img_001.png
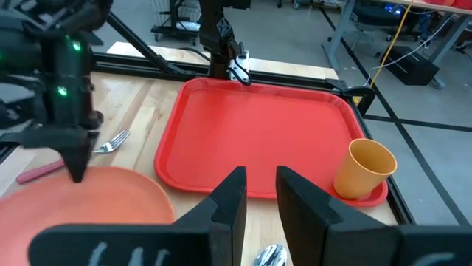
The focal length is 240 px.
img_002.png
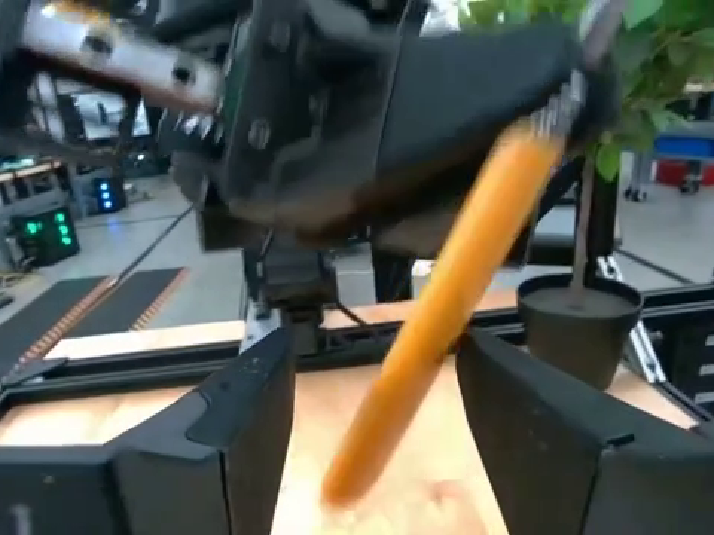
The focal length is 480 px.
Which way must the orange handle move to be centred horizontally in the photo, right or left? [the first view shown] Right
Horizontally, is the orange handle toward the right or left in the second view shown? Right
